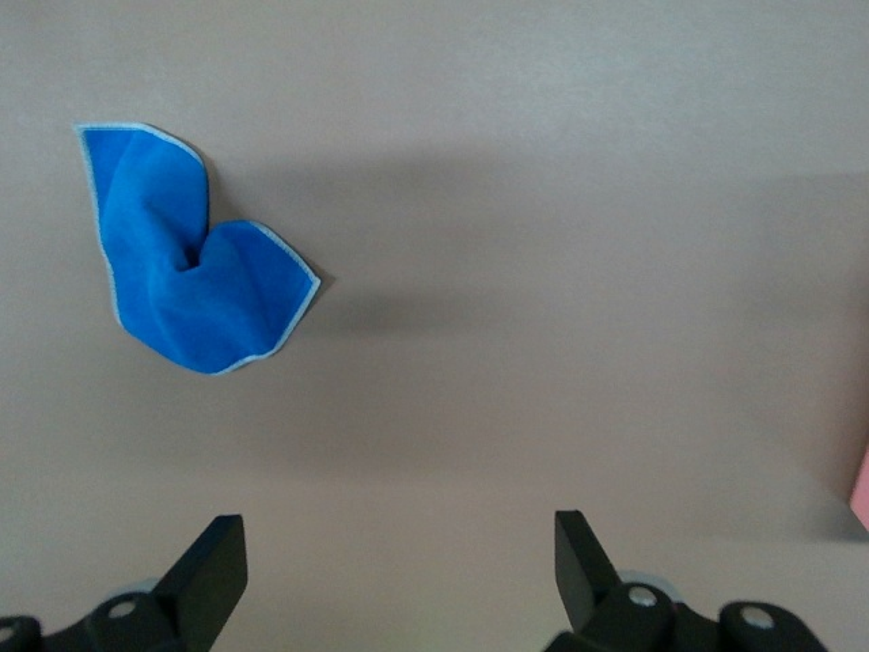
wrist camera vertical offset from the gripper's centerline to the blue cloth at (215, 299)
It's 5.2 centimetres up.

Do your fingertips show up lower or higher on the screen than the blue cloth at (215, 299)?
In the photo, the fingertips appear lower than the blue cloth at (215, 299).

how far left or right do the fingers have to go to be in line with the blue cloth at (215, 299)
Roughly 16.6 centimetres left for the blue cloth at (215, 299).

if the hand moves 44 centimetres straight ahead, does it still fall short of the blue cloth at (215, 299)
No

